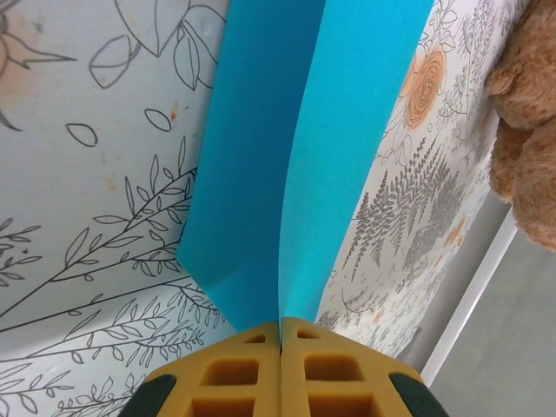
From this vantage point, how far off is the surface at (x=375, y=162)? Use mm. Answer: 168
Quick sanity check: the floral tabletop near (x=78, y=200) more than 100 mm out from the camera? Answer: No
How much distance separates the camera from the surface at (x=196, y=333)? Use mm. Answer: 118
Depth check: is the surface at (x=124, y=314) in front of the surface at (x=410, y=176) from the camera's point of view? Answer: Yes
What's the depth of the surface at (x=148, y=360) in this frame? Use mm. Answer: 106
